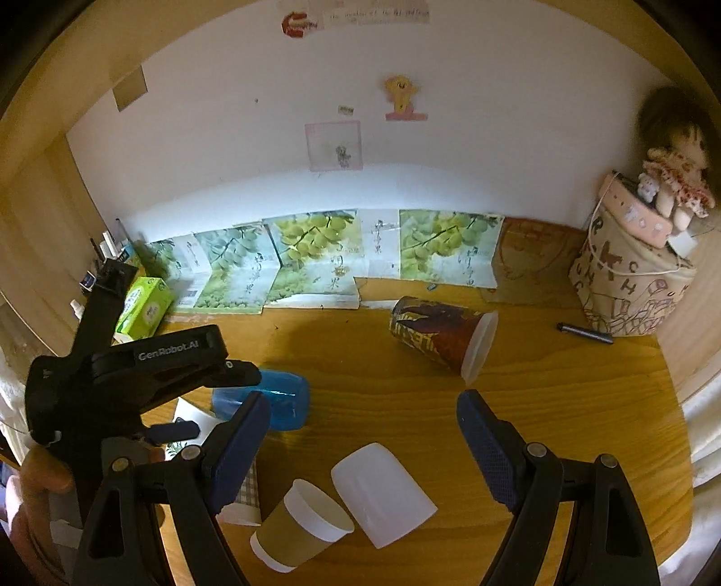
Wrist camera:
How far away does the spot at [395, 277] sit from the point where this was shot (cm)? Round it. ~43 centimeters
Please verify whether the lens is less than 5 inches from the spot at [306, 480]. no
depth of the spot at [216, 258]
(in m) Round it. ~0.47 meters
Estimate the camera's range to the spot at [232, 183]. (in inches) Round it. ~14 inches
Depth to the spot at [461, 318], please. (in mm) ~278 millimeters
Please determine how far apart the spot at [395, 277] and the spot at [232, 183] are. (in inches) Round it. ~12 inches
